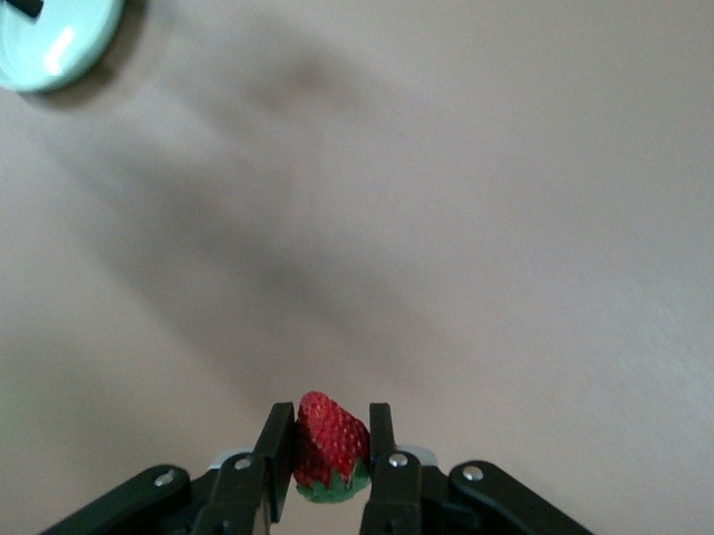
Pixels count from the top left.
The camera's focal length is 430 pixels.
What's the as-the-crow-flies distance from the spot at pixel x=239, y=259 to the strawberry at x=326, y=447? In centimetres, please.
24.6
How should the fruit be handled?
Hold it with a light grip so it doesn't get squashed.
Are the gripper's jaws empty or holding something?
Holding something
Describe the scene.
A black gripper holds a red strawberry with a green leafy end between its two jaws, above a plain pale surface. Part of a shiny turquoise object with something dark on it shows in the top left corner. Soft shadows fall across the surface.
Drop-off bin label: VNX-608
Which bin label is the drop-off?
VNX-608
